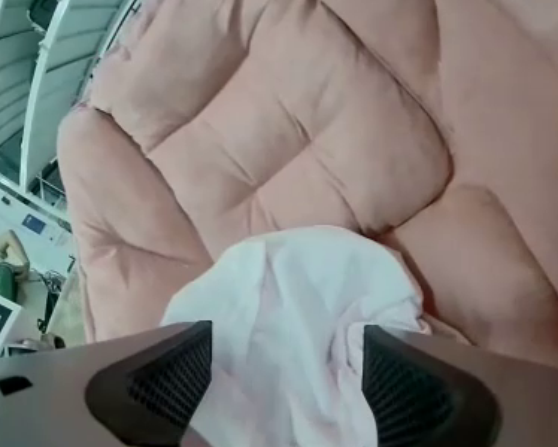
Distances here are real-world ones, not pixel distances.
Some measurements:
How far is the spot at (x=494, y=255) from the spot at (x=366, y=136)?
16.0 cm.

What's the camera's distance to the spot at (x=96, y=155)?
30.1 cm.

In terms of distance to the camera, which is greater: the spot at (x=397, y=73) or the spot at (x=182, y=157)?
The spot at (x=182, y=157).

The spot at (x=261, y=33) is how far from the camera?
21.1 cm.

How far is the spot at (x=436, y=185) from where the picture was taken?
19.3 cm.

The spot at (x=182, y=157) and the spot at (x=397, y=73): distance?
29.1 cm.

